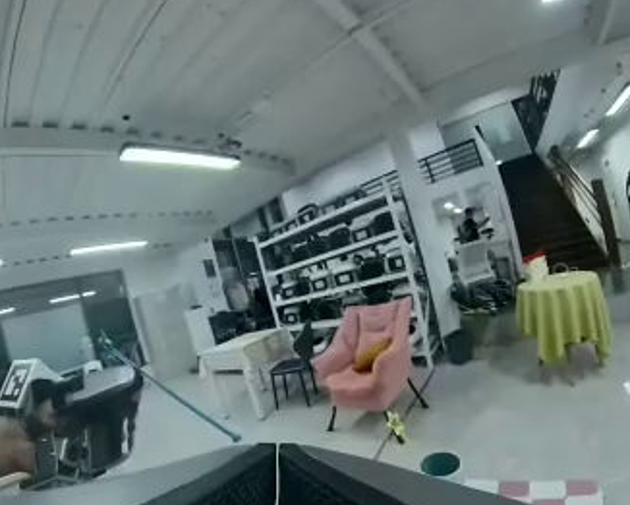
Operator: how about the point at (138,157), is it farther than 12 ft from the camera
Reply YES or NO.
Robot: NO
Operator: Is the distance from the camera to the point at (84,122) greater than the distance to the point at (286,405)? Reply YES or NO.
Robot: NO
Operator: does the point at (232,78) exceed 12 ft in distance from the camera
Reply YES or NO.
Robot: NO
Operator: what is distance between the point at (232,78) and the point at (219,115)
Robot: 1.6 ft
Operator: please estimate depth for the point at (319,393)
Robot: 9.0 ft
